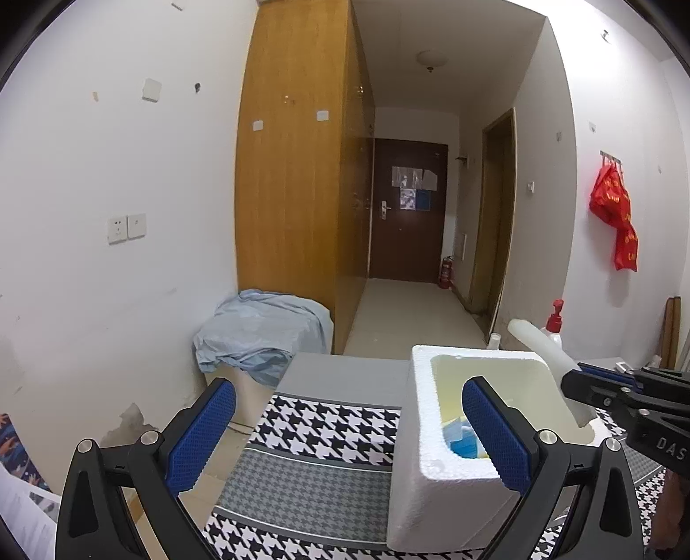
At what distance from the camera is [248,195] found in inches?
54.65

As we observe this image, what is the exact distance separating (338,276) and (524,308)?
1.299 m

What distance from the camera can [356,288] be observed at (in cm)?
250.0

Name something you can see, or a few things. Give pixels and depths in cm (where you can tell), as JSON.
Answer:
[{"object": "wooden wardrobe", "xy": [298, 169], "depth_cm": 131.5}, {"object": "white foam tube", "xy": [537, 346], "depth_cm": 16.5}, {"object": "blue face mask", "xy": [457, 436]}, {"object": "black-and-white houndstooth cloth", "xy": [329, 425], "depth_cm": 36.5}, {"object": "white foam box", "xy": [440, 487], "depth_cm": 12.1}, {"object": "table", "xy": [342, 370], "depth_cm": 51.4}]

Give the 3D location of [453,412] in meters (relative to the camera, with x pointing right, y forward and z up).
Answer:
(0.130, 0.279, -0.156)

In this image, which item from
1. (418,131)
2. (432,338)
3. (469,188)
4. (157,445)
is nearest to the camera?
(157,445)

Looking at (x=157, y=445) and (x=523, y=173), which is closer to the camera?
(x=157, y=445)

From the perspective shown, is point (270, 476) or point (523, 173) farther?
point (523, 173)

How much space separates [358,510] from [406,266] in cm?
381.9

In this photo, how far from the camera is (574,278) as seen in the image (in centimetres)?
110.7

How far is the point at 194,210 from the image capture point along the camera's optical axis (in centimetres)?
107.5

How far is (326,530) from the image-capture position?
0.197 metres

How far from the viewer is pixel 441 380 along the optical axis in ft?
0.891

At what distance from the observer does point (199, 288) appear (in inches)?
45.91

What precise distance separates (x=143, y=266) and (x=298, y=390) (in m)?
0.789

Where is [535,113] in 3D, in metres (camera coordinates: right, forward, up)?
(1.306, 1.283, 1.193)

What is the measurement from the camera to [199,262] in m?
1.155

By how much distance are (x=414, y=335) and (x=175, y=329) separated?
1.899m
